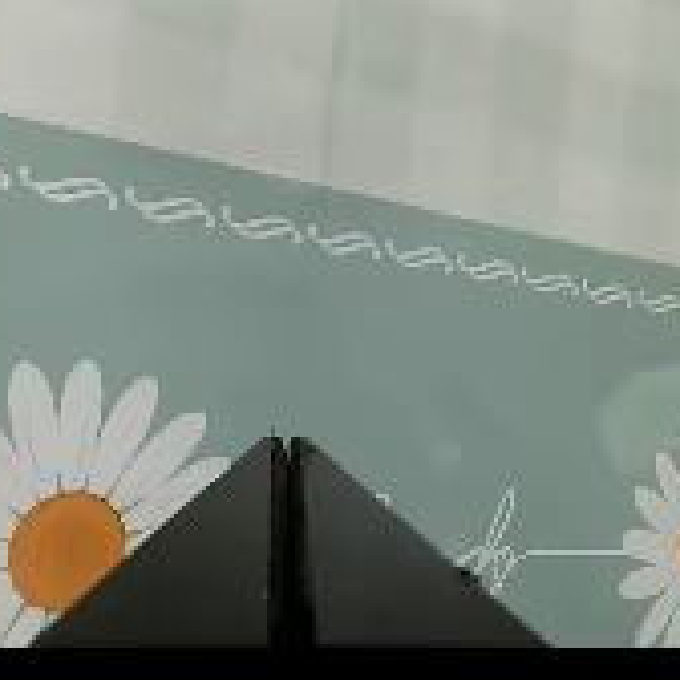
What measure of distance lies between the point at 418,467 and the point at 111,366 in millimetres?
131

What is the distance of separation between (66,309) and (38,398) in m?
0.029

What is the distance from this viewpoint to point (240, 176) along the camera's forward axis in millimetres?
329

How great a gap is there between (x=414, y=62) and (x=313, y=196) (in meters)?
0.068

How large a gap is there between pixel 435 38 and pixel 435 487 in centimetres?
17.2

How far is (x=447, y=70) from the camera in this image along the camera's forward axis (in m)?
0.374

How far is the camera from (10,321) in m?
0.288

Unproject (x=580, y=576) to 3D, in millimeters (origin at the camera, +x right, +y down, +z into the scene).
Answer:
(103, 102, 424)

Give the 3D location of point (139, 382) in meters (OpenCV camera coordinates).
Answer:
(-0.065, 0.014, 0.312)

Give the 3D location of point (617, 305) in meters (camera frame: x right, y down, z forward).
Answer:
(0.122, -0.015, 0.432)

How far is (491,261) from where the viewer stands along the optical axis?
0.392m

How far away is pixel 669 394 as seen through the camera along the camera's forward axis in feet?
1.488

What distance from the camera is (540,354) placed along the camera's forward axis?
409 millimetres

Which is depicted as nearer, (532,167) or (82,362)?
(82,362)

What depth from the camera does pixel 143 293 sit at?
31.2 centimetres

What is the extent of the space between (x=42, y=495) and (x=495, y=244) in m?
0.201

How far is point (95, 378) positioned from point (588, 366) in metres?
0.221

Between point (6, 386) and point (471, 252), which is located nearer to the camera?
point (6, 386)

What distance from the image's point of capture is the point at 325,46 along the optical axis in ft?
1.128

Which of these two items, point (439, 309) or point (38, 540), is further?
point (439, 309)

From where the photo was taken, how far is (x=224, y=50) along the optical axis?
32.3 cm
